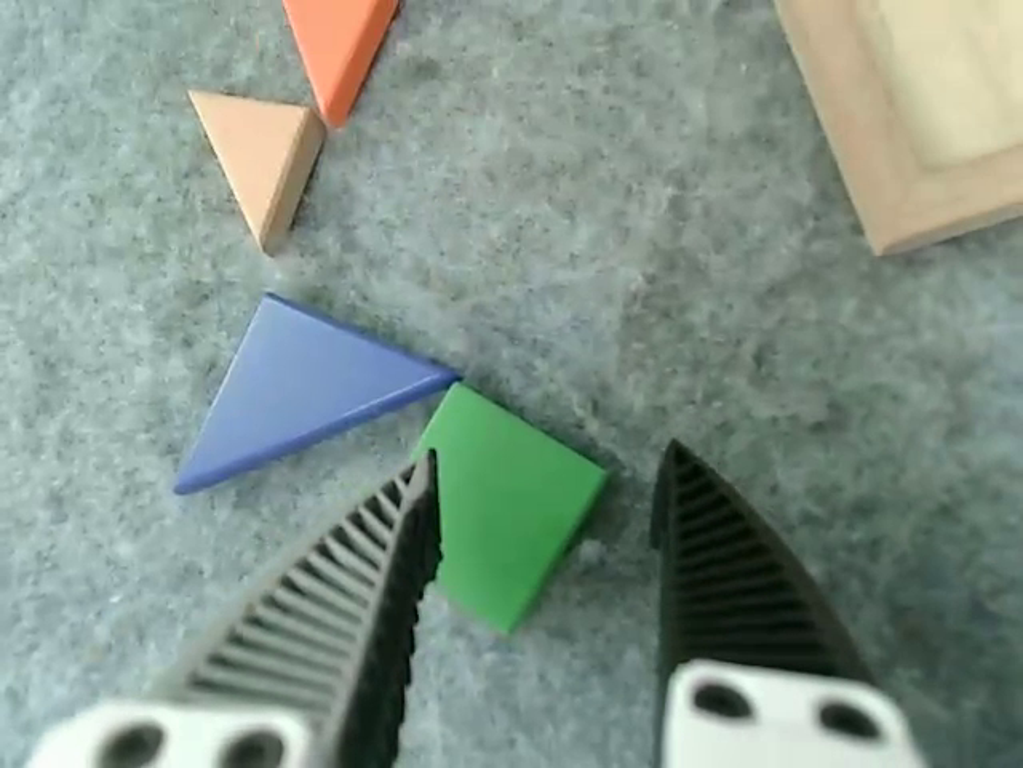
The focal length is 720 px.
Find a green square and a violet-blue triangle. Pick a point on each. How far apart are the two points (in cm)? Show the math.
Green square: pixel (502, 503), depth: about 13.1 cm
Violet-blue triangle: pixel (302, 386), depth: about 14.7 cm
Gap across the image: about 4.6 cm
Depth gap = 14.7 - 13.1 = 1.6 cm
Total distance = sqrt(gap across the image^2 + depth gap^2) = sqrt(4.6^2 + 1.6^2) = 4.9 cm
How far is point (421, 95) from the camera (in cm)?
15.9
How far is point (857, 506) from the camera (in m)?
0.13
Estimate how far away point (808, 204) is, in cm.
13.4
